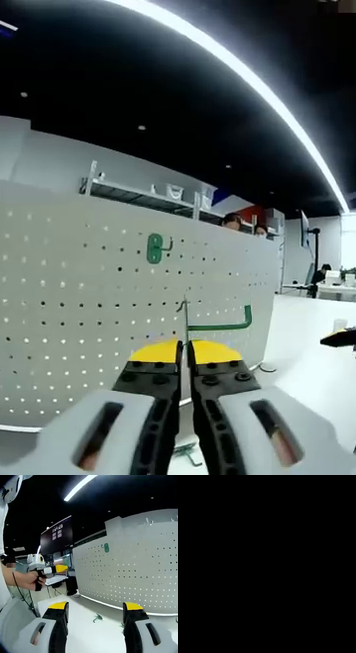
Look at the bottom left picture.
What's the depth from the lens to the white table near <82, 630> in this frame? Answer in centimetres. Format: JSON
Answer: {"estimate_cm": 22.7}
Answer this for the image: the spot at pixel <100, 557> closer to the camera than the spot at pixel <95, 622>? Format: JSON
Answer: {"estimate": false}
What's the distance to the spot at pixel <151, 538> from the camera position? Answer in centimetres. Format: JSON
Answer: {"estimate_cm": 20.8}
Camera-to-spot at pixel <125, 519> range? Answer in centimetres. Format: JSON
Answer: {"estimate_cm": 245.7}
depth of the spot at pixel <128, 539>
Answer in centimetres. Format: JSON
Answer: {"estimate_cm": 28.1}
